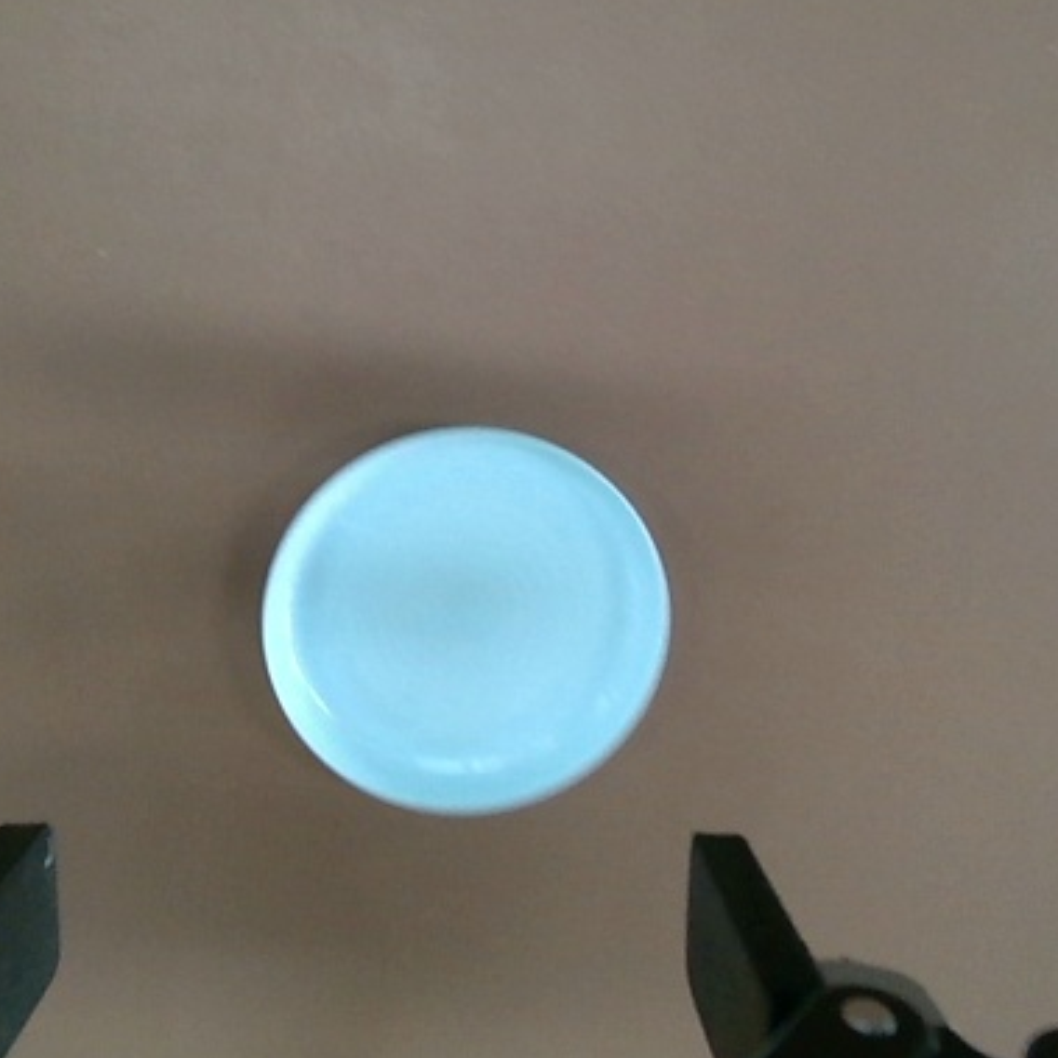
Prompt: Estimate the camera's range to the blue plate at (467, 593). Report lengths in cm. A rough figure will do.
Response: 51 cm

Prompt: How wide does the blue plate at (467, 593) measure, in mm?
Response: 187 mm

